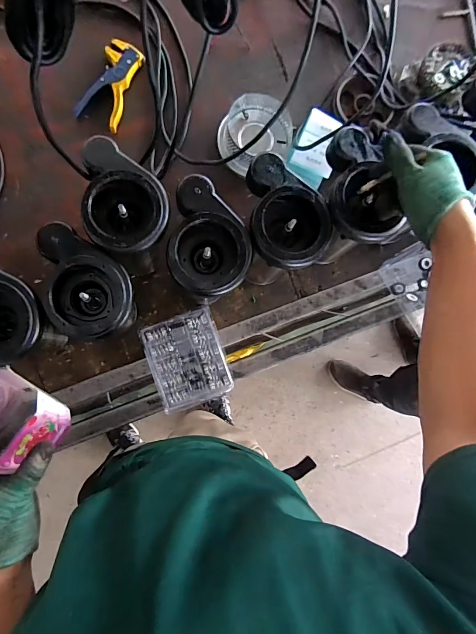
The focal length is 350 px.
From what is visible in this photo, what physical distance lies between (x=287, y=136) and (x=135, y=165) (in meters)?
0.343

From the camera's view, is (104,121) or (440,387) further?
(104,121)

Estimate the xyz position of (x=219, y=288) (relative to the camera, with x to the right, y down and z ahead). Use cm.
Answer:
(-2.9, -3.6, 49.3)

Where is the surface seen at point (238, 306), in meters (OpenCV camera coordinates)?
(-0.003, -0.015, 0.669)

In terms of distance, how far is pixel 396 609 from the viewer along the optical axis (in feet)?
0.688

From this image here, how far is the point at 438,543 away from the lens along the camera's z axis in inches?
10.78

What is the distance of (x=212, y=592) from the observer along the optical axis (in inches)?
8.40

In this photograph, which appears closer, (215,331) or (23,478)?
(23,478)

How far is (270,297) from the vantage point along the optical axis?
26.84 inches

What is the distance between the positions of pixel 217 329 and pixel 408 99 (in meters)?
0.607

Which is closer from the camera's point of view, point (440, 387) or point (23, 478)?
point (23, 478)

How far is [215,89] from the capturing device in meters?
0.726

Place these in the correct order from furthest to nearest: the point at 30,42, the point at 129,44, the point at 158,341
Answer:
the point at 129,44 > the point at 158,341 > the point at 30,42

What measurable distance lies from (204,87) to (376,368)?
3.820ft

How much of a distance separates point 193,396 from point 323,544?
15.35 inches

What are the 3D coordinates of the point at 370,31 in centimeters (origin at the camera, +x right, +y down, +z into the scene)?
(25.3, -55.2, 75.8)

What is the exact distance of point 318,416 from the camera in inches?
57.43

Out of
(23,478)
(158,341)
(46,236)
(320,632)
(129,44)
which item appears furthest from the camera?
(129,44)

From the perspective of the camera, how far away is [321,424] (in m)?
1.458

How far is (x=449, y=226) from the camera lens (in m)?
0.424

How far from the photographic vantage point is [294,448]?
136.6cm

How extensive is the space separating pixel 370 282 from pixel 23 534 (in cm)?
68.1

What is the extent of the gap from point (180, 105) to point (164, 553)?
0.748 meters
